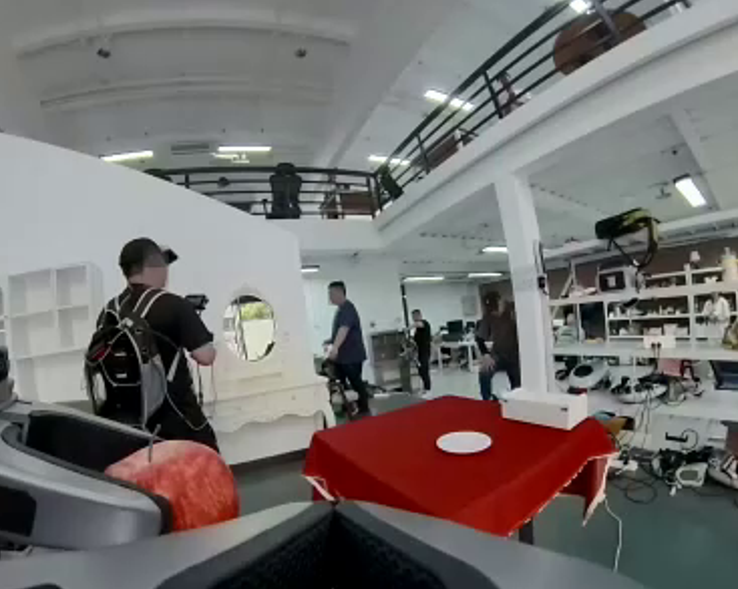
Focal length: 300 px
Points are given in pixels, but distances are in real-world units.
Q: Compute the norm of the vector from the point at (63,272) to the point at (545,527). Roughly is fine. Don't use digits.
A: three hundred seventy-eight centimetres
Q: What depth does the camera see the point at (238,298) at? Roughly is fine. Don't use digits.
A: two hundred forty-one centimetres
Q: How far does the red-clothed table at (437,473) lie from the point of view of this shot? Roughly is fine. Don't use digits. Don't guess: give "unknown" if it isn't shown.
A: sixty-four centimetres
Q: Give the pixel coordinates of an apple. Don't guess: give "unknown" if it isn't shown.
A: (175,481)
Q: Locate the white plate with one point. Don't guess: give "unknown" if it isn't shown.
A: (463,443)
